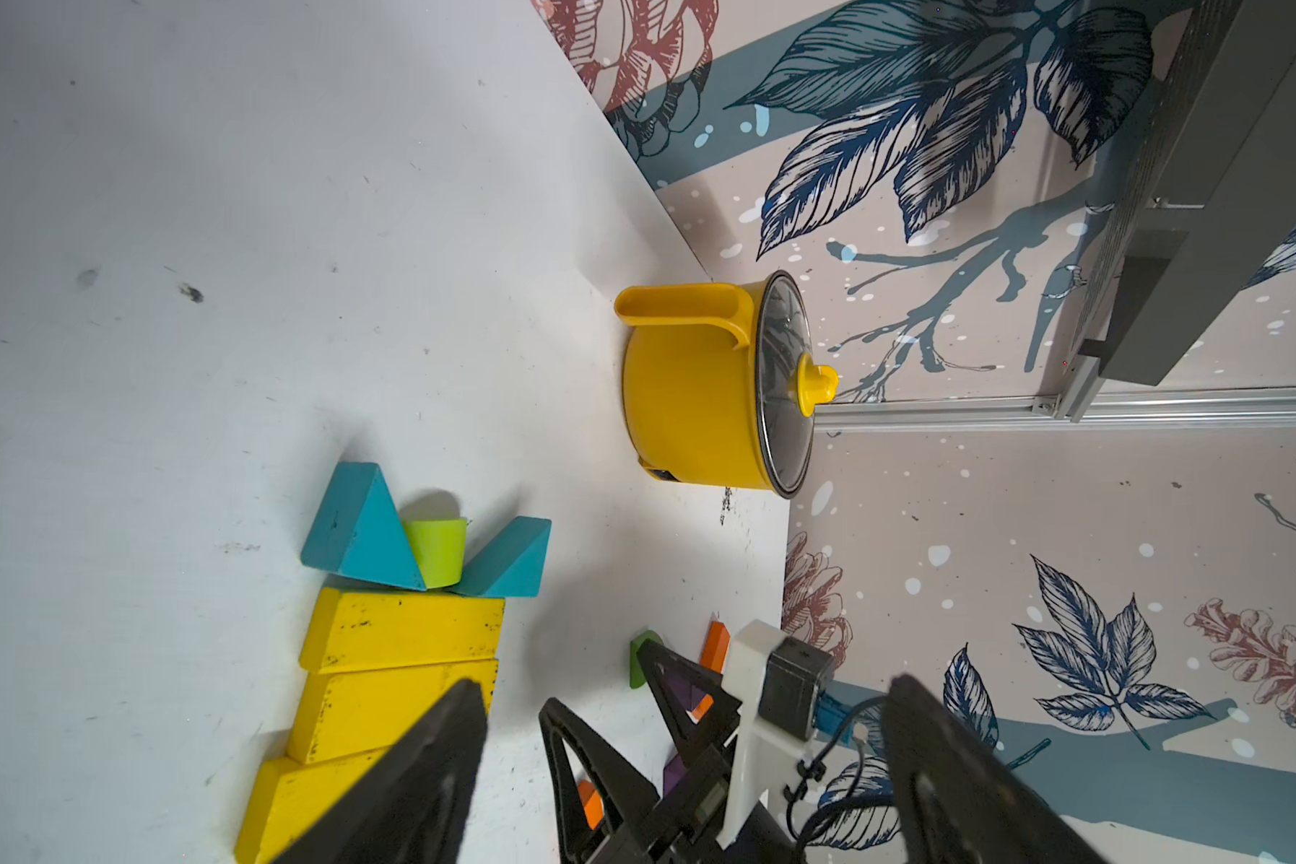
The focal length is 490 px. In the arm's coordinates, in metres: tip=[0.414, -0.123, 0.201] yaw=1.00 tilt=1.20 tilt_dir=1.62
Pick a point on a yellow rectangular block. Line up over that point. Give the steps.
Yellow rectangular block: at (297, 790)
Going straight down, the gripper lands at: (220, 598)
Offset right in the picture ≈ 0.023 m
Offset up in the picture ≈ -0.069 m
Picture right, in the arm's axes = (cos(yaw), sin(yaw)) = (cos(1.00), sin(1.00)) = (0.540, 0.841)
Picture up, in the arm's axes = (-sin(yaw), cos(yaw)) = (-0.841, 0.540)
Move = offset right · picture right + offset up · picture up = 0.023 · (0.540, 0.841) + (-0.069) · (-0.841, 0.540) = (0.070, -0.018) m
New position = tip + move = (0.414, -0.123) + (0.070, -0.018) = (0.484, -0.141) m
Length of the move = √(0.070² + (-0.018)²) = 0.072 m
Lined up before the move (within 0.02 m)? 0.072 ≥ 0.02, so no
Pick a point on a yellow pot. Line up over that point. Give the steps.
Yellow pot: at (725, 387)
Going straight down, the gripper lands at: (220, 598)
Offset right in the picture ≈ 0.229 m
Offset up in the picture ≈ 0.100 m
Picture right, in the arm's axes = (cos(yaw), sin(yaw)) = (cos(1.00), sin(1.00)) = (0.540, 0.841)
Picture up, in the arm's axes = (-sin(yaw), cos(yaw)) = (-0.841, 0.540)
Move = offset right · picture right + offset up · picture up = 0.229 · (0.540, 0.841) + 0.100 · (-0.841, 0.540) = (0.040, 0.247) m
New position = tip + move = (0.414, -0.123) + (0.040, 0.247) = (0.454, 0.124) m
Length of the move = √(0.040² + 0.247²) = 0.250 m
Lined up before the move (within 0.02 m)? 0.250 ≥ 0.02, so no
